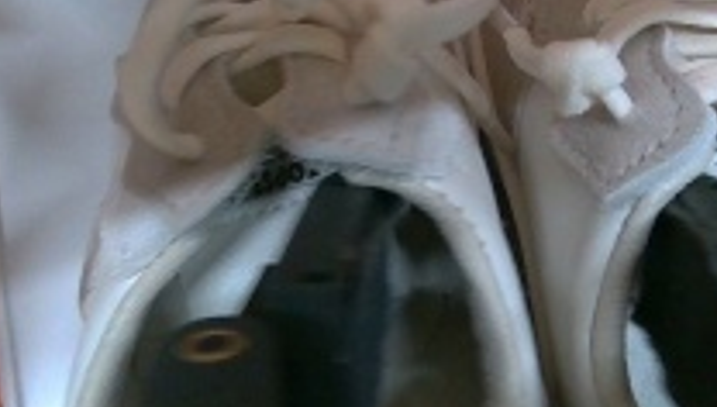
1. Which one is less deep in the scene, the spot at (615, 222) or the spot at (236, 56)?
The spot at (615, 222)
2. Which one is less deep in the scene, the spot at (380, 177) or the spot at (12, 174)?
The spot at (380, 177)
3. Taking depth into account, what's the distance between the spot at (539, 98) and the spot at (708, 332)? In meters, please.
0.040 m
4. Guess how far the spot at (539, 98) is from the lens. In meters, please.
0.101 m
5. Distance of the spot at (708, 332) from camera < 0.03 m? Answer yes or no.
No
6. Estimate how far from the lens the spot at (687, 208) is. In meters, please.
0.084 m
